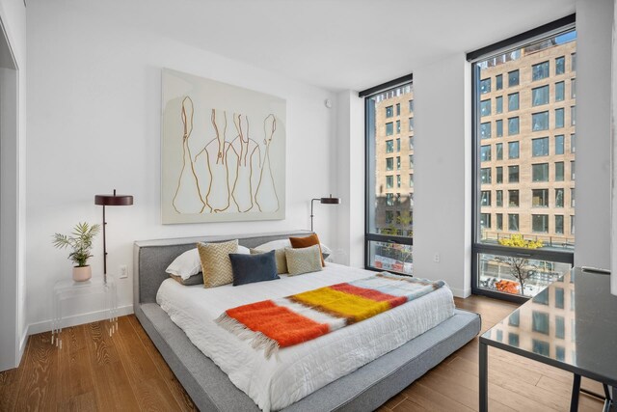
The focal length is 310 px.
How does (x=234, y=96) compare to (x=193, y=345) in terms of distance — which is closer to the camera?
(x=193, y=345)

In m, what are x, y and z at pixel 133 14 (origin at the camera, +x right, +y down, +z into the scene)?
(-1.72, -1.87, 3.06)

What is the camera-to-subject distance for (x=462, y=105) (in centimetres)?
382

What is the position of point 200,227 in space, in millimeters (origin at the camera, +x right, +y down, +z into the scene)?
(-1297, 254, 3725)

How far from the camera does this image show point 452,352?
7.97ft

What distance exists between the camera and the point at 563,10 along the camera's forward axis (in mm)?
2957

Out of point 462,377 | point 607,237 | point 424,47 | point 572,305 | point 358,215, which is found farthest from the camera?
point 358,215

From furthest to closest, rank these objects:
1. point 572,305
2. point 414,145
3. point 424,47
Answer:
point 414,145, point 424,47, point 572,305

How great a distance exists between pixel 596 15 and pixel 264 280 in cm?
387

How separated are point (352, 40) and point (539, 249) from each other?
3136 millimetres

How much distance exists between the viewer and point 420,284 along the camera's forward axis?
2811mm

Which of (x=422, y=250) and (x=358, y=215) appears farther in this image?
(x=358, y=215)

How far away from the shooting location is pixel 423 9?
2.92 m

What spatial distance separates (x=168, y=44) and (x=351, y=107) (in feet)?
9.08

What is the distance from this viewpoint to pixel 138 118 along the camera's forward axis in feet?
10.8

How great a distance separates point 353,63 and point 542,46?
2.10 meters

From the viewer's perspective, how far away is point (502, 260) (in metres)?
3.79

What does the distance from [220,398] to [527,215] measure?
3.67m

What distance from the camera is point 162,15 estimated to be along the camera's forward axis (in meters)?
3.07

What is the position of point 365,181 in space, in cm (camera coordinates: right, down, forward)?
(97, -41, 528)

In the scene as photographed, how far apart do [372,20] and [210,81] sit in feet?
6.39

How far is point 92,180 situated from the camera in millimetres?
3035

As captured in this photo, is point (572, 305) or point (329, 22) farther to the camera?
point (329, 22)
